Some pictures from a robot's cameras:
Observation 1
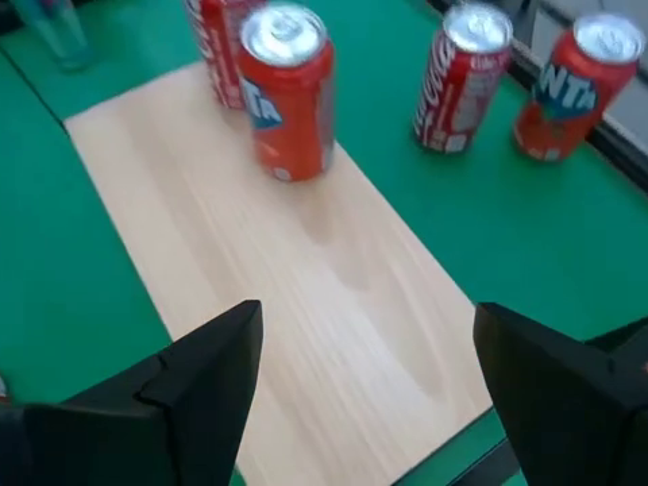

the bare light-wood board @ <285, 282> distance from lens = 33.4 centimetres.
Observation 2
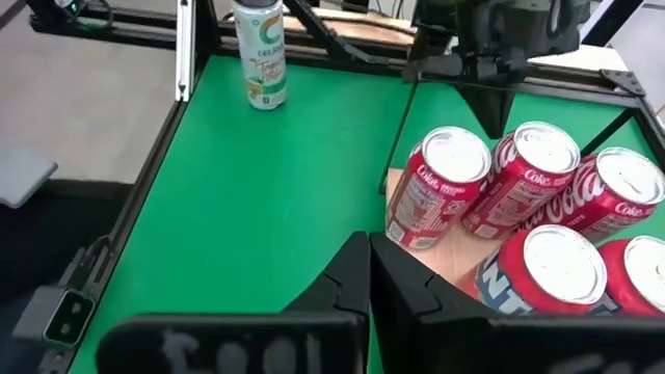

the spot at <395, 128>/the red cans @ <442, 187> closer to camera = The red cans @ <442, 187>.
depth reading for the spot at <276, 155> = 45.4 centimetres.
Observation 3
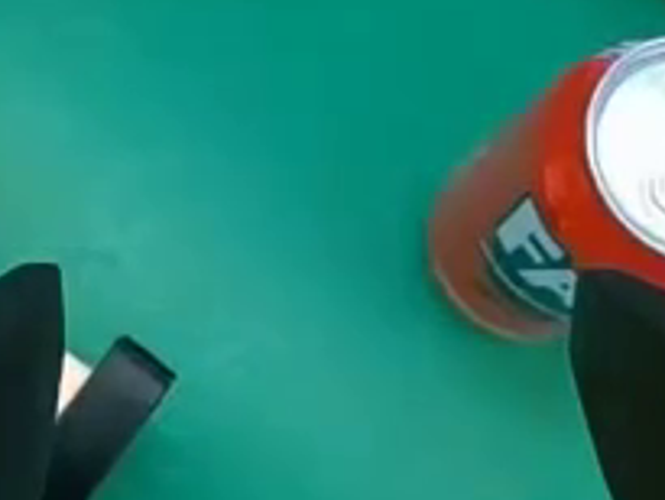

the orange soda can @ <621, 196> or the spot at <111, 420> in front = The spot at <111, 420>.
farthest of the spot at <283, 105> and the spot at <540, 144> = The spot at <283, 105>.
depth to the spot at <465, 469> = 35.3 centimetres.
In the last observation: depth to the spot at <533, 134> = 26.9 centimetres.
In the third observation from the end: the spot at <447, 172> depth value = 43.1 centimetres.
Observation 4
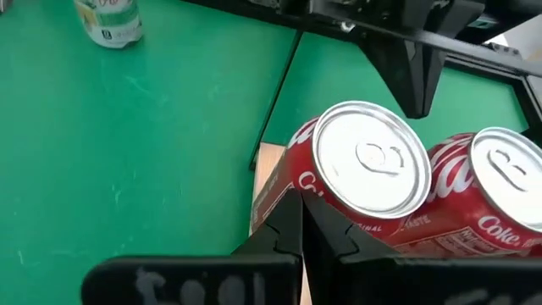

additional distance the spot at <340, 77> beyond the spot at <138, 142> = 10.9 centimetres.
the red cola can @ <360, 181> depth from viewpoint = 11.4 centimetres.
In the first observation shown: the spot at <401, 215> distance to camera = 41.0 centimetres.
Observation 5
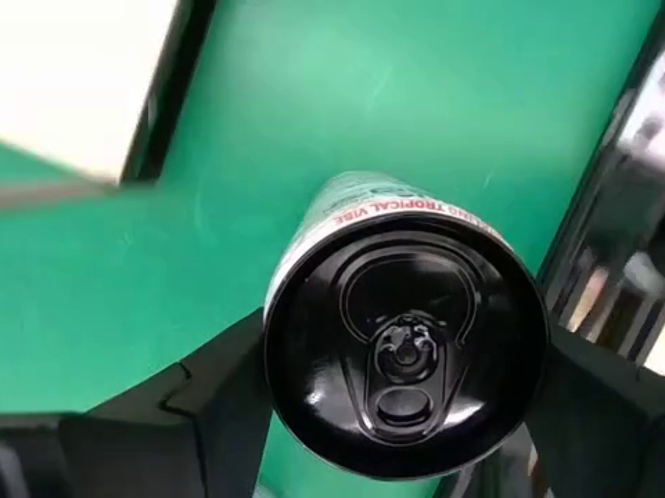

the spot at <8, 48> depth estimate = 19.0 centimetres.
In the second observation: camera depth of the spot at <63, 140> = 142.6 centimetres.
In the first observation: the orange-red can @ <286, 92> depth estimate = 27.7 centimetres.
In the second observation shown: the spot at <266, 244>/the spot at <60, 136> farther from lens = The spot at <60, 136>.
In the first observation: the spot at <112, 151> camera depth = 38.9 centimetres.
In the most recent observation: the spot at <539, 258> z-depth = 26.3 centimetres.
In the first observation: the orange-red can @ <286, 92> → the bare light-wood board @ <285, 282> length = 13.7 centimetres.
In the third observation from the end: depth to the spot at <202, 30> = 36.3 centimetres.
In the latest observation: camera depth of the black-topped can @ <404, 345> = 9.1 centimetres.
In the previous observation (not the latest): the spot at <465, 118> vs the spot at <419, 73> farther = The spot at <465, 118>.
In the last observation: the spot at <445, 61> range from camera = 24.1 centimetres.
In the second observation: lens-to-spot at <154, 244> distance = 37.4 centimetres.
